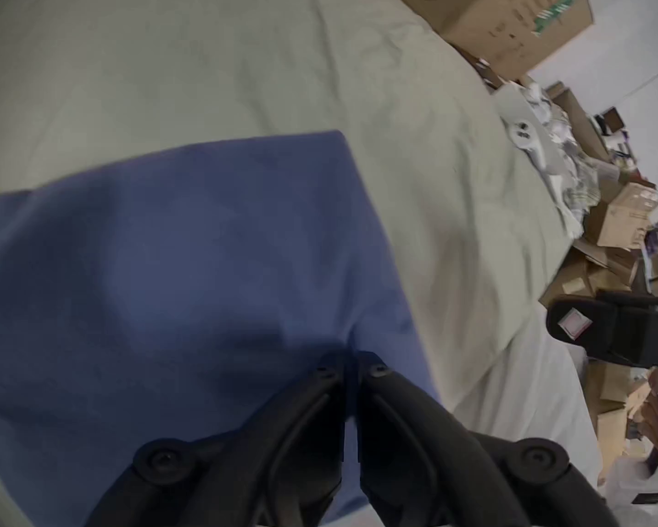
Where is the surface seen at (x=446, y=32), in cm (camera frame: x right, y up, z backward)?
(29.0, 59.5, -44.6)

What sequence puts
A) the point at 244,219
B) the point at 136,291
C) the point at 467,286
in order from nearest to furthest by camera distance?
1. the point at 136,291
2. the point at 244,219
3. the point at 467,286

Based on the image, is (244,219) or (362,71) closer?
(244,219)

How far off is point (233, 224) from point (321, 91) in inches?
5.59

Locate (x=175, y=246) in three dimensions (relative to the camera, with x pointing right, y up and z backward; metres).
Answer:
(-0.076, 0.007, -0.115)

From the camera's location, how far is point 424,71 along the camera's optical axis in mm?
297

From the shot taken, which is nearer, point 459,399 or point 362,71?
point 459,399

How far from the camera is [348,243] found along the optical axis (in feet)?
0.521

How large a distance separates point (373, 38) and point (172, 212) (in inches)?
13.72

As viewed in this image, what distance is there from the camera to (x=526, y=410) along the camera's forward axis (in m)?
0.198

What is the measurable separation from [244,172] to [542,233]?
422mm

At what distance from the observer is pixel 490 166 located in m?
0.290

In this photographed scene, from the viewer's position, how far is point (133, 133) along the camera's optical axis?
0.117 meters

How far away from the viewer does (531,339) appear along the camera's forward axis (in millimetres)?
238

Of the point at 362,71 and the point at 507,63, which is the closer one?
the point at 362,71

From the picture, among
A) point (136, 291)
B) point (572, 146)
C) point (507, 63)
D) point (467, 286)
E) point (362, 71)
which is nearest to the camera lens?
point (136, 291)

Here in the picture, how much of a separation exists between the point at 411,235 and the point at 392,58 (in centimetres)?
26.2

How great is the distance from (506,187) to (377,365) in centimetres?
33.3

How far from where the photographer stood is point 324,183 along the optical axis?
163 millimetres

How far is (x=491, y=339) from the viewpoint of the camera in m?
0.200

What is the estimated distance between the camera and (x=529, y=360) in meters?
0.226

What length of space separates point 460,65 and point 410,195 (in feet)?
1.579

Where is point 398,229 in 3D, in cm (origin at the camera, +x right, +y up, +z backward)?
(5.0, 2.4, -18.1)
